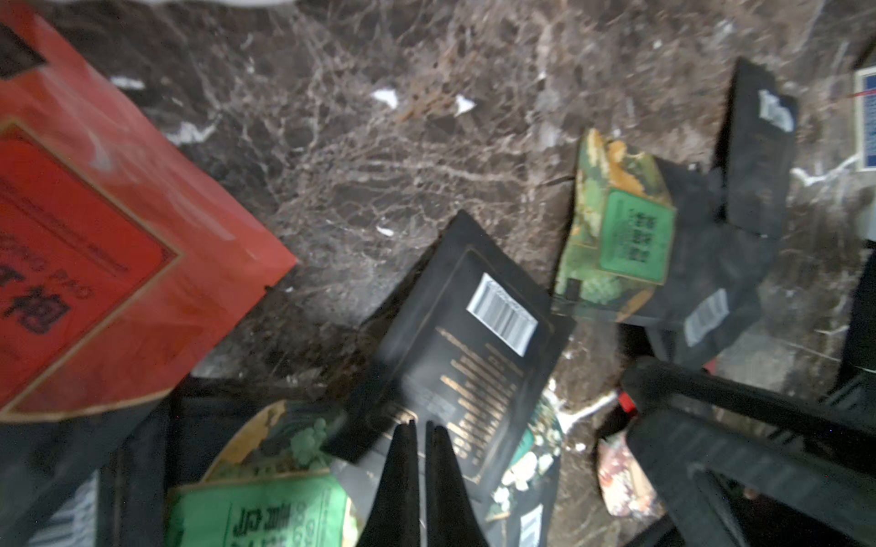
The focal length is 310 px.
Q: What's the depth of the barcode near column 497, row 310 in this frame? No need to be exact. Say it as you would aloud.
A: Twelve centimetres
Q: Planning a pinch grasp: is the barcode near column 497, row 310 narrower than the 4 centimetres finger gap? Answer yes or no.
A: Yes
